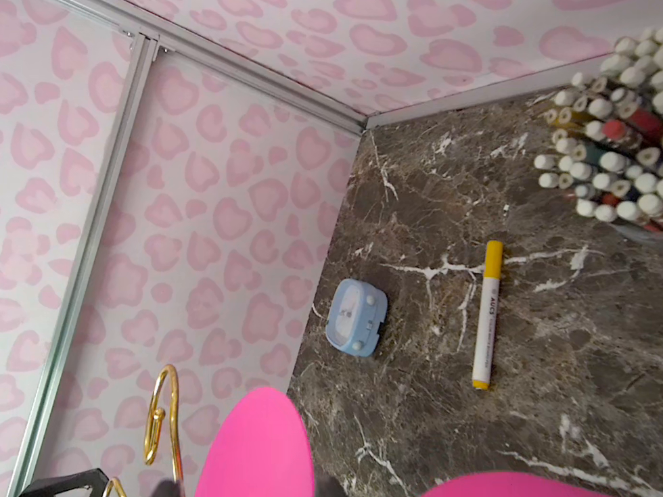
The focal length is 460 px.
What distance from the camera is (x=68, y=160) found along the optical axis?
0.65m

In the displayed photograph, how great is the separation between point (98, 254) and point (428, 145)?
529 mm

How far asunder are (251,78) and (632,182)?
63.1 centimetres

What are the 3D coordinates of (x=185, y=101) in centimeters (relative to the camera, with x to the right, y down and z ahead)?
(-24.6, -23.1, 72.8)

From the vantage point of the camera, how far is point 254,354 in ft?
2.77

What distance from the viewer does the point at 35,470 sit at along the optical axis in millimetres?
679

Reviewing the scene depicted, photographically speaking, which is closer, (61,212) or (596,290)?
(596,290)

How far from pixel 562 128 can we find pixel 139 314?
672mm

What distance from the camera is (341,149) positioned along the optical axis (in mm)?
874

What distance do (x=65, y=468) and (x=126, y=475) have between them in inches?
4.10

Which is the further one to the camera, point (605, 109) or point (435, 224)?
point (435, 224)

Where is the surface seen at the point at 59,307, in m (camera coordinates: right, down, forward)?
(-0.442, 0.090, 0.668)

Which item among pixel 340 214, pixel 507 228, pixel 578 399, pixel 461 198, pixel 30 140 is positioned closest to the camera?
pixel 578 399

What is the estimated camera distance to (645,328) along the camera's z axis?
38.9 centimetres

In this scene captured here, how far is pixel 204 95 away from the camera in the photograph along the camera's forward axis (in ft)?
2.43

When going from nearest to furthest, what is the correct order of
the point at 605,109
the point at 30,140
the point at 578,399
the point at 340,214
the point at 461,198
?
the point at 605,109
the point at 578,399
the point at 461,198
the point at 30,140
the point at 340,214

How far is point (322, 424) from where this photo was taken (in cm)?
69.0

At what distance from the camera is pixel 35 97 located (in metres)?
0.62

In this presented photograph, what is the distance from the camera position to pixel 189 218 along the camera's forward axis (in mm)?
757

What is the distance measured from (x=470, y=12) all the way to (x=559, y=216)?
205 mm

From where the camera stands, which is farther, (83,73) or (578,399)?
(83,73)

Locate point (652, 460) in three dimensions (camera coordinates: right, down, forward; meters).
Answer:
(0.215, 0.137, 0.364)

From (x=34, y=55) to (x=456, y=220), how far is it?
0.64m
